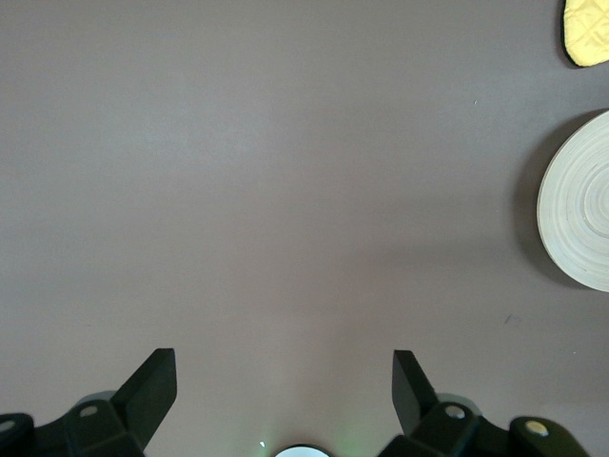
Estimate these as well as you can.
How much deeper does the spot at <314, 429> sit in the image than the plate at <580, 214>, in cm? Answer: by 11.3cm
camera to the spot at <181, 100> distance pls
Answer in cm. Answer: It's roughly 59.7cm from the lens.
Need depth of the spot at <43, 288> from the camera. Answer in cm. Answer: I'd estimate 66.8cm.
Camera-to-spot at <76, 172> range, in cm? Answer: It's roughly 62.6cm from the lens.
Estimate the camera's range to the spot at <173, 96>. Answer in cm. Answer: Somewhere near 59.7cm.
